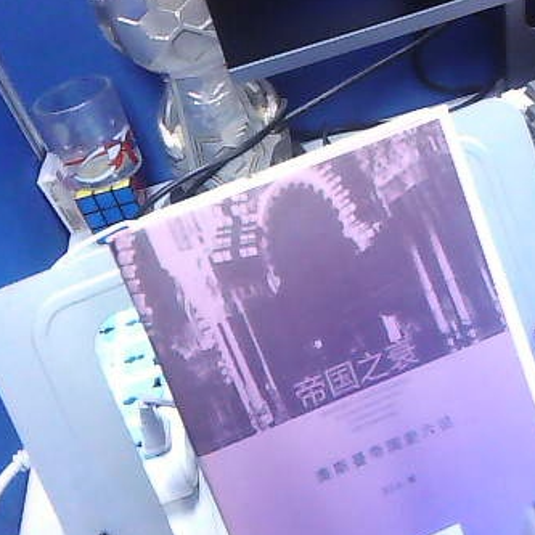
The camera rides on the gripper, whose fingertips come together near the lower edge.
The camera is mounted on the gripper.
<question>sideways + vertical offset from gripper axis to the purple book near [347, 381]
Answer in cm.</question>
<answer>2.2 cm right, then 13.4 cm down.</answer>
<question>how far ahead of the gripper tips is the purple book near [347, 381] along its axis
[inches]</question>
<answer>7.0 in.</answer>
